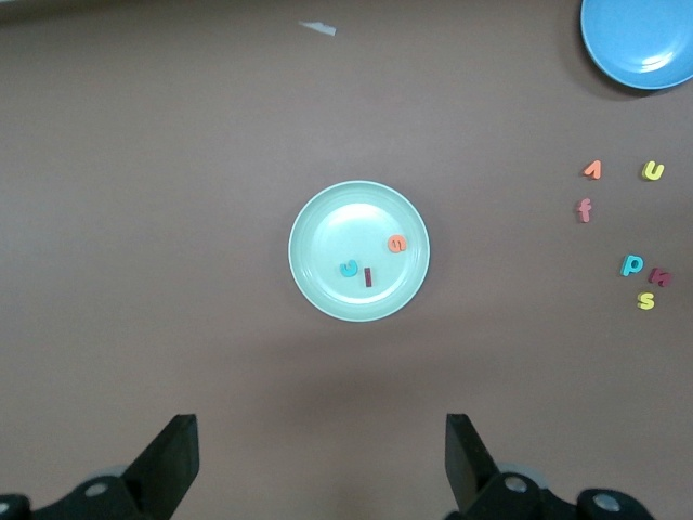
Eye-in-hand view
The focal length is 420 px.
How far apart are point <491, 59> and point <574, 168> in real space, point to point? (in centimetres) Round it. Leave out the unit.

20

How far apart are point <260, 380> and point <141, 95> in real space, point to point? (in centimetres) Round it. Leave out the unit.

45

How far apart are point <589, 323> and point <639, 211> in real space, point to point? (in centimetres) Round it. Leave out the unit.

18

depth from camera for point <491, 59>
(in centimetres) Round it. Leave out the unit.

59

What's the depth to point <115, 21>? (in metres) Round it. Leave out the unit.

0.59

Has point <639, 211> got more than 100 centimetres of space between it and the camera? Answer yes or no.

no

